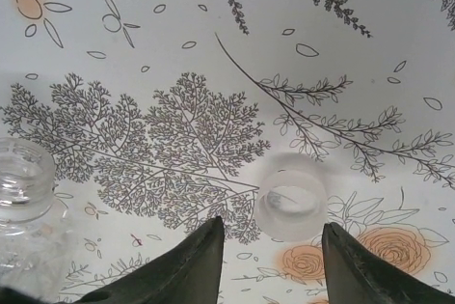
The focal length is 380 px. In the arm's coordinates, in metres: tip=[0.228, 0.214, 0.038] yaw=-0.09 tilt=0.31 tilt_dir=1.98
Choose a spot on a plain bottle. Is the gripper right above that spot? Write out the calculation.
Plain bottle: at (10, 180)
Spot straight below the gripper: (282, 186)
Gap right in the picture ≈ -0.098 m
Gap up in the picture ≈ 0.019 m
Picture right, in the arm's axes = (cos(yaw), sin(yaw)) = (cos(-0.09), sin(-0.09)) = (0.996, -0.090)
Picture up, in the arm's axes = (-sin(yaw), cos(yaw)) = (0.090, 0.996)
Move = gap right × picture right + gap up × picture up = -0.098 × (0.996, -0.090) + 0.019 × (0.090, 0.996) = (-0.096, 0.028) m
Goal = tip + move = (0.228, 0.214) + (-0.096, 0.028) = (0.132, 0.242) m
Length of the move = √((-0.096)² + 0.028²) = 0.100 m
Lined up (within 0.02 m)? 0.100 ≥ 0.02, so no
